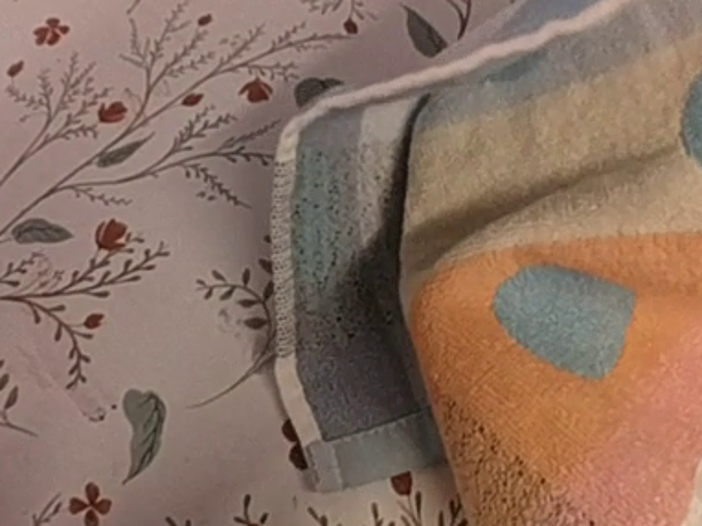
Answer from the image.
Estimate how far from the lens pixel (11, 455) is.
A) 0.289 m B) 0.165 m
B
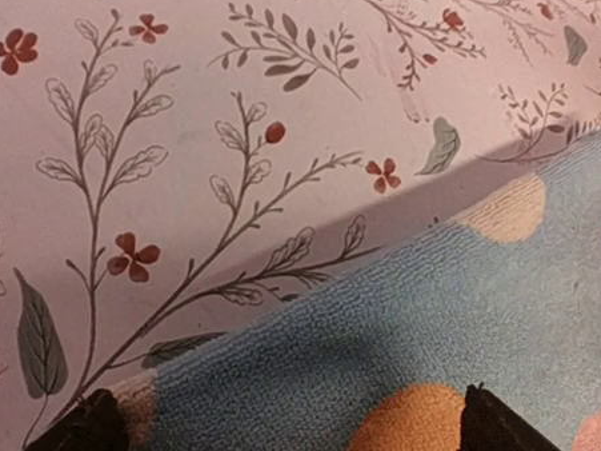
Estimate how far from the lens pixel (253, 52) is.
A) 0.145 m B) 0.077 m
A
